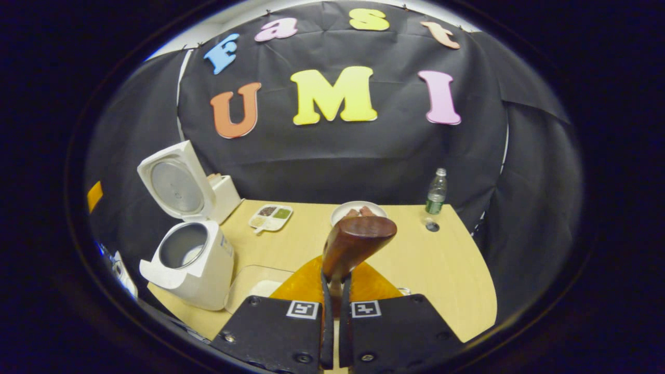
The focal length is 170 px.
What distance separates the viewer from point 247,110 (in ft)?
2.051

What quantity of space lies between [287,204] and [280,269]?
37.3cm

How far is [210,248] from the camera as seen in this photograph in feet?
0.964

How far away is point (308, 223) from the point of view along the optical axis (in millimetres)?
602

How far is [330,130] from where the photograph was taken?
26.78 inches

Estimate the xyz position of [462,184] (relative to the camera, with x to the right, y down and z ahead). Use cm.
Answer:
(67.8, -4.1, 68.1)

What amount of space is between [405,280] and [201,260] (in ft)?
1.641

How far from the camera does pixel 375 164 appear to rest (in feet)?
2.332

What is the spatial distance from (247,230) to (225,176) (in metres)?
0.318

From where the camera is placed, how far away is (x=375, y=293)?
0.259 feet

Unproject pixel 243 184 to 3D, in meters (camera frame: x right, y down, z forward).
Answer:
(-0.487, -0.040, 0.812)

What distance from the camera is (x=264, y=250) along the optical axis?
18.82 inches

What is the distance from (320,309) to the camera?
6.1 cm

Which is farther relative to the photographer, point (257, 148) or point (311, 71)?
point (257, 148)

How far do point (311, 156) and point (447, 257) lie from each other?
2.274 ft

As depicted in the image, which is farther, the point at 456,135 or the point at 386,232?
the point at 456,135

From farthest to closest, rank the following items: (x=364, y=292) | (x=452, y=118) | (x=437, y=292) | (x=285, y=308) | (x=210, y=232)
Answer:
(x=452, y=118), (x=210, y=232), (x=437, y=292), (x=364, y=292), (x=285, y=308)

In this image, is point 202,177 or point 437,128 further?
point 437,128

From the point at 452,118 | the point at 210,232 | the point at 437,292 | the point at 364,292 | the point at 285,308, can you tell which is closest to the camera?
the point at 285,308

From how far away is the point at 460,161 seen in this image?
2.084 ft

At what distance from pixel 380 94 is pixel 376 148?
285 mm

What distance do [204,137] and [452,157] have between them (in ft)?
4.284

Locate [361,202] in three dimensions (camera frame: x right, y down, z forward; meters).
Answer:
(0.112, 0.054, 0.660)
